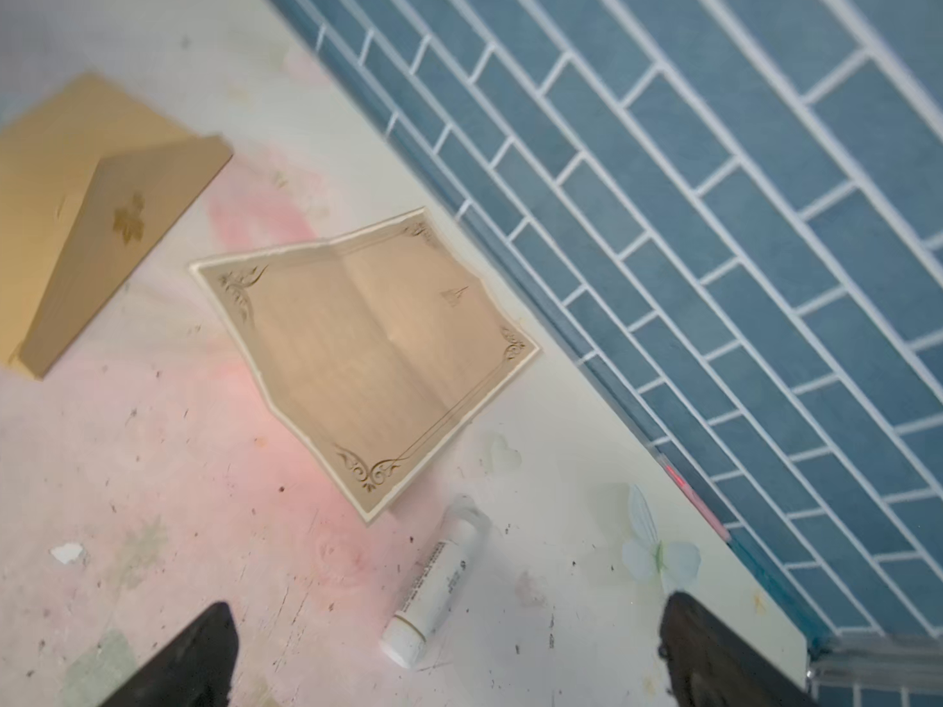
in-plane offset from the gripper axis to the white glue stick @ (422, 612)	left by 1.1 cm, then down by 15.9 cm
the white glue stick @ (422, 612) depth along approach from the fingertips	11.7 cm
